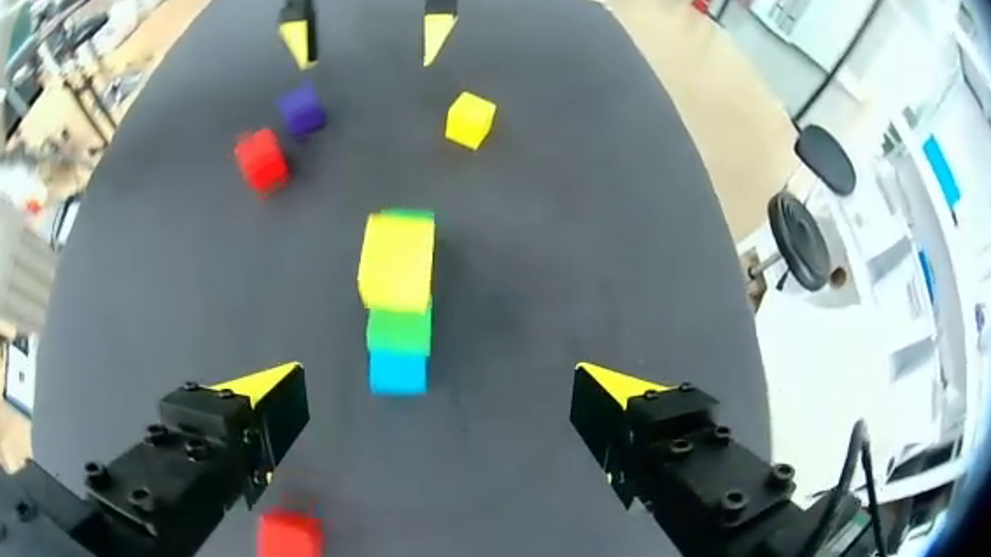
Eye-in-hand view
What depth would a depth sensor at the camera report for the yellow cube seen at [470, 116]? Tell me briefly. It's roughly 28.8cm from the lens.
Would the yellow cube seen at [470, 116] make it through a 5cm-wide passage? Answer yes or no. yes
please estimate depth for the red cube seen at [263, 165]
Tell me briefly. Close to 24.8cm.
